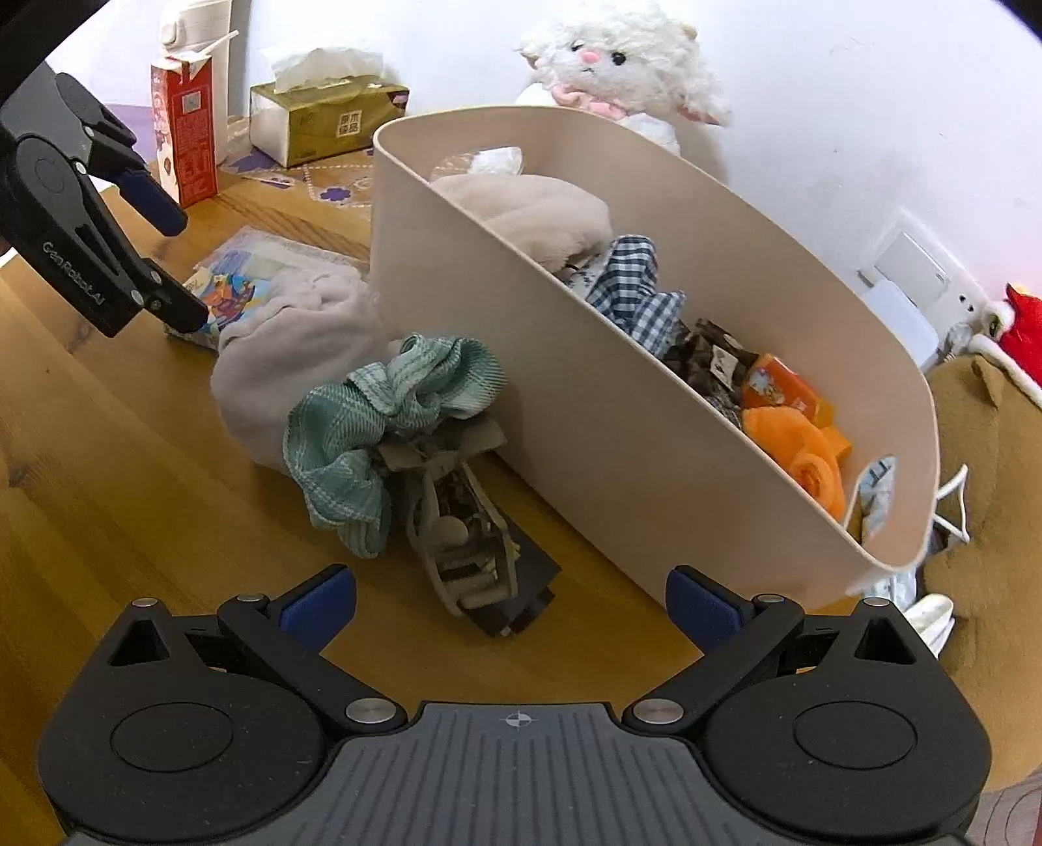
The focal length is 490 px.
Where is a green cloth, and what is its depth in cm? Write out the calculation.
Location: (436, 380)
Endpoints: (310, 516), (442, 338)
Apparent size = √((442 − 310)² + (516 − 338)²) = 222 px
Actual size ≈ 6.9 cm
Depth = focal length × actual size / apparent size = 490 × 6.9 / 222 = 15.2 cm
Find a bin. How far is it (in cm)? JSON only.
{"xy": [631, 456], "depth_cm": 16.5}
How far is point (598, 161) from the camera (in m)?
0.295
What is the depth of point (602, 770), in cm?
4.7
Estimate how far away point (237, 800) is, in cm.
3.6
